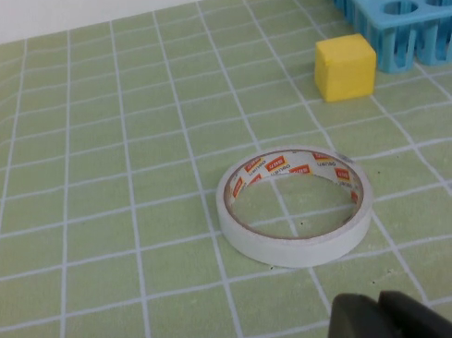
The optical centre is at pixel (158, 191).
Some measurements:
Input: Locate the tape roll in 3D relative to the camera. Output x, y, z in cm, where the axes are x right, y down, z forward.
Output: [9.7, -2.2, 39.4]
